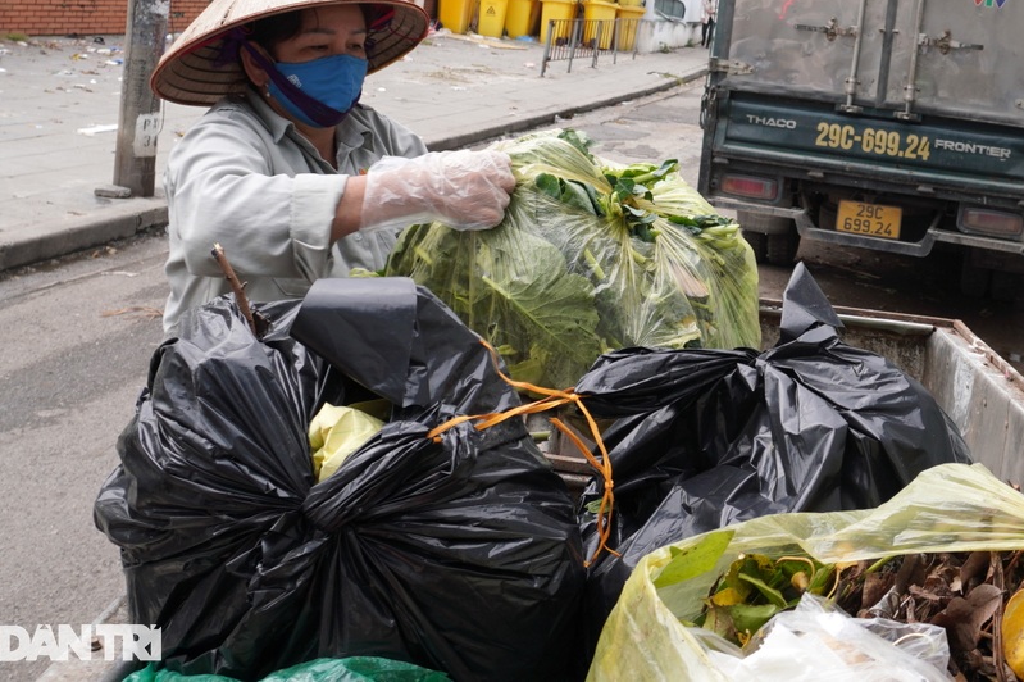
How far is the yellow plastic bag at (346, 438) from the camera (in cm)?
165.2
